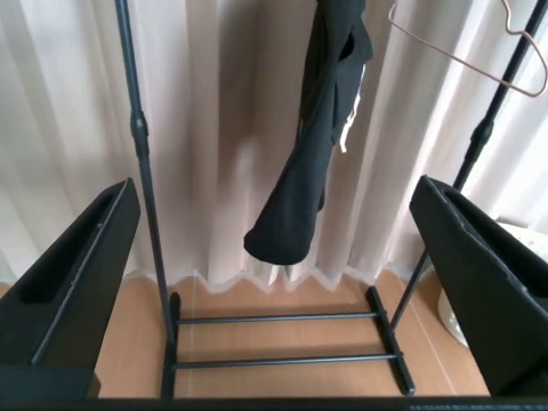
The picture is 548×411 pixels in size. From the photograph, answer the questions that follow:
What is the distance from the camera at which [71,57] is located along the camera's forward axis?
2.931ft

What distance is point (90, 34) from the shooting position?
0.881 m

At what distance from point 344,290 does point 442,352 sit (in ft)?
1.310

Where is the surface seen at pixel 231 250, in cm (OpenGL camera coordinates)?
(-16.0, -16.7, -139.4)

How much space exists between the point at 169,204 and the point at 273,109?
0.478m

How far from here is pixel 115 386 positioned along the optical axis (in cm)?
114.9

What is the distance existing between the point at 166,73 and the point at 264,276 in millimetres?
844

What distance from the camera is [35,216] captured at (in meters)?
1.202

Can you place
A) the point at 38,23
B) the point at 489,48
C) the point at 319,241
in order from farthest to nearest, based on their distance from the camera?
the point at 319,241, the point at 489,48, the point at 38,23

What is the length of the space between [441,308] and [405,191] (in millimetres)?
505

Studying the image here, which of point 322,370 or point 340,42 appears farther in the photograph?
point 322,370

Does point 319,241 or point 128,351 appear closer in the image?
point 128,351

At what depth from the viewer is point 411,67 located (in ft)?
3.442

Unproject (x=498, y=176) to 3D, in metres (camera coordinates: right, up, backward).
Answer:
(0.765, 0.100, -1.320)

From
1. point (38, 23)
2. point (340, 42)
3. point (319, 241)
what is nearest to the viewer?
point (340, 42)

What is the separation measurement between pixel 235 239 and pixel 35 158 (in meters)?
0.696

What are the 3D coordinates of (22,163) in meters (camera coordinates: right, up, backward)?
(-0.751, 0.125, -1.067)

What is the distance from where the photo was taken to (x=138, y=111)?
702 millimetres

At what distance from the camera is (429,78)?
1.038 m

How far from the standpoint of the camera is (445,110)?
1.183m

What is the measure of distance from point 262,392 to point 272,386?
0.148 feet

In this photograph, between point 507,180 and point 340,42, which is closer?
point 340,42

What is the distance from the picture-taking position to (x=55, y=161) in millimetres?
1078
